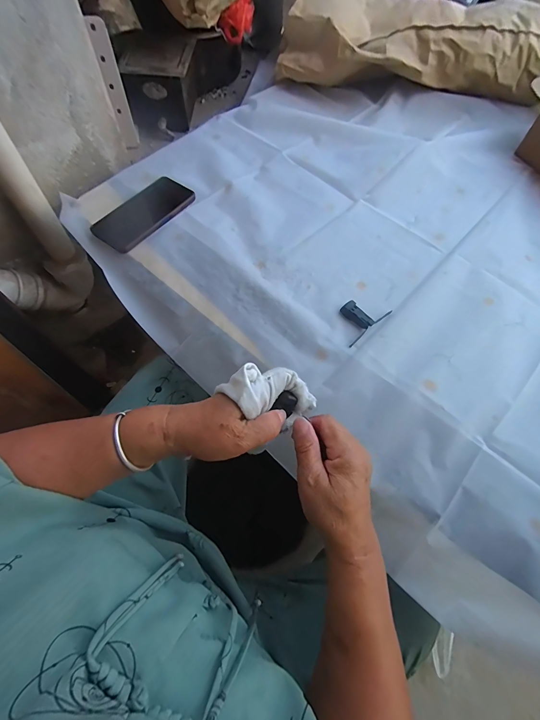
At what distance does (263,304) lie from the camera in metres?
0.448

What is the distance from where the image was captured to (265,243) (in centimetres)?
51.5

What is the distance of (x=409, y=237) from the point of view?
0.528 m

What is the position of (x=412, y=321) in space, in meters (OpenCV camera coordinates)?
(0.196, -0.052, 0.446)

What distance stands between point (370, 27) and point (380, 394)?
999mm

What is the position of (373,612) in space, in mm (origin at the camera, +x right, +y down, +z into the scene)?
(81, 197, 254)

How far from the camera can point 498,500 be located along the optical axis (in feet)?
1.116

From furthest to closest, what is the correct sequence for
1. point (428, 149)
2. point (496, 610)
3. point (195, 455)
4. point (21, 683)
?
point (428, 149), point (496, 610), point (195, 455), point (21, 683)

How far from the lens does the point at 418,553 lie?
325 mm

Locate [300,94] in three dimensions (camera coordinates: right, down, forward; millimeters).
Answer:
(68, -584, 716)

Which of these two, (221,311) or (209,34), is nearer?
(221,311)

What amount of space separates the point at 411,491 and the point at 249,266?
1.191 feet

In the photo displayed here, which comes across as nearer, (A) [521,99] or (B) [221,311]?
(B) [221,311]

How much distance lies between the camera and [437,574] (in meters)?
0.321

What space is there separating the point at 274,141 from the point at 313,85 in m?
0.240

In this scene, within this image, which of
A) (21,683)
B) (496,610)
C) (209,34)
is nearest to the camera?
(21,683)

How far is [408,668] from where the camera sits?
1.126 feet

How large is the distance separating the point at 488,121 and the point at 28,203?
0.917 meters

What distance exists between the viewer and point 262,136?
0.628 m

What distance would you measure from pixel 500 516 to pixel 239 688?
0.936 ft

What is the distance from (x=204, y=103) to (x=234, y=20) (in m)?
0.158

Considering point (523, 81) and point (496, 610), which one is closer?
point (496, 610)

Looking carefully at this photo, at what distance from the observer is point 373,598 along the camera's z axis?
0.843ft
